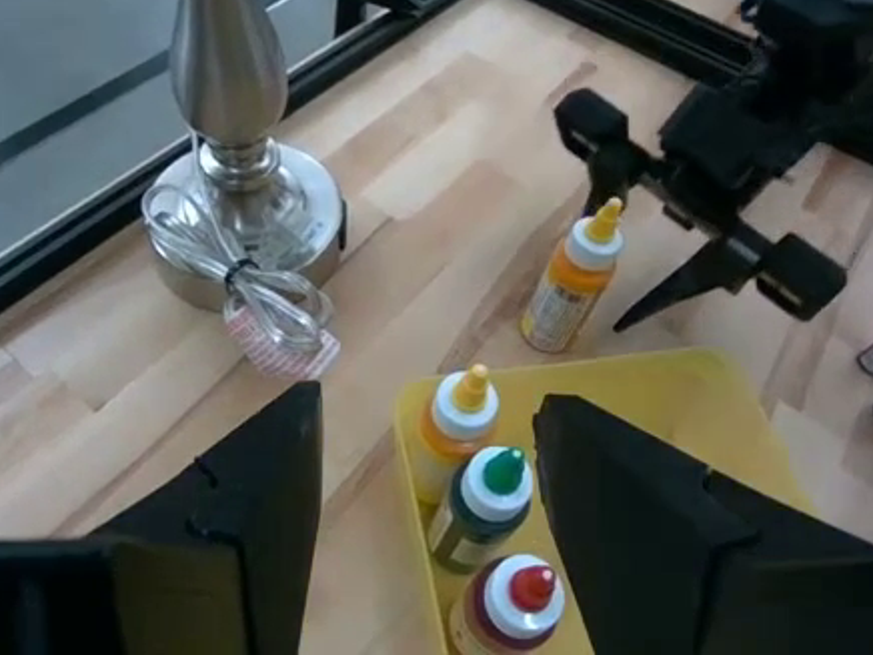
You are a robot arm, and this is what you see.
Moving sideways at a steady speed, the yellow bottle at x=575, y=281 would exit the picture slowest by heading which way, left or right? left
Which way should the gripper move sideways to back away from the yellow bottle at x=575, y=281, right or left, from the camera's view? left
